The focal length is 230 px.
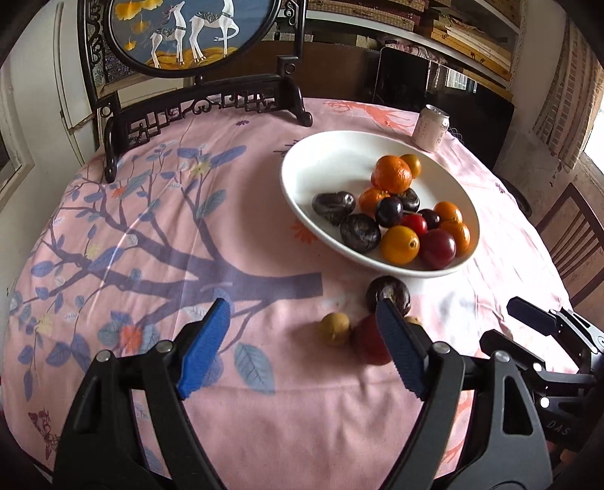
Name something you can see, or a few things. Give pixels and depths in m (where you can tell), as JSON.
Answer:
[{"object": "large orange", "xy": [392, 173], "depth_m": 0.223}, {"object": "drink can", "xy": [432, 126], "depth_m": 0.360}, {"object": "wooden chair", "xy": [577, 234]}, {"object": "white plate", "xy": [332, 161], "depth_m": 0.306}, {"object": "round deer screen", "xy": [196, 34]}, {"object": "red plum", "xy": [368, 345], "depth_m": 0.143}]

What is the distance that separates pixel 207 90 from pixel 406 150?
0.36 m

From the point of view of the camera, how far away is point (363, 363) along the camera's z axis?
0.16m

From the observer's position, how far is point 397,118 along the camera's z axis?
50.8cm

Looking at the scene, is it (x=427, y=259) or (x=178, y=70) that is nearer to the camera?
(x=427, y=259)

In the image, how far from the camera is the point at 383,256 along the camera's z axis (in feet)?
0.67

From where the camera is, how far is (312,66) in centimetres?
86.1

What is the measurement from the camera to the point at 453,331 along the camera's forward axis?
0.18m

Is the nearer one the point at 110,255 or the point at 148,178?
the point at 110,255

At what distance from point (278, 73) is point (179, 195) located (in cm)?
30.9

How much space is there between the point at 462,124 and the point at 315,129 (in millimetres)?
1747

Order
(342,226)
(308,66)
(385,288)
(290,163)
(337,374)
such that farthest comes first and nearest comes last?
(308,66), (290,163), (342,226), (385,288), (337,374)

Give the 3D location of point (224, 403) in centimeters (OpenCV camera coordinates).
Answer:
(-5.6, 11.8, 12.8)

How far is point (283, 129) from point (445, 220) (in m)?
0.31

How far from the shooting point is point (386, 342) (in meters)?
0.10

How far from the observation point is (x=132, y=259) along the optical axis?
195 millimetres

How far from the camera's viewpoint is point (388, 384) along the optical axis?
146mm

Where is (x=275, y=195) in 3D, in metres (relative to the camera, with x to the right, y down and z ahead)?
(-0.031, -0.050, 0.261)
